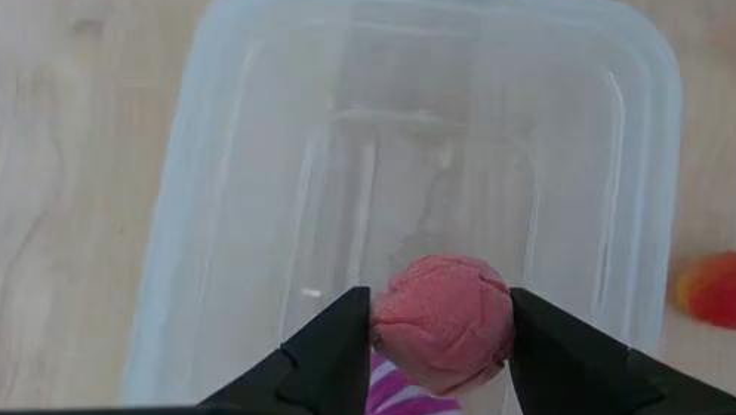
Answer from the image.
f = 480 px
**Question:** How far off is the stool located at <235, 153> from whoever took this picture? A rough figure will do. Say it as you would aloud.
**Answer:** No stool visible

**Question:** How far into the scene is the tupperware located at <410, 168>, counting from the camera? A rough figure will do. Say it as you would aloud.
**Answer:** Seventeen centimetres

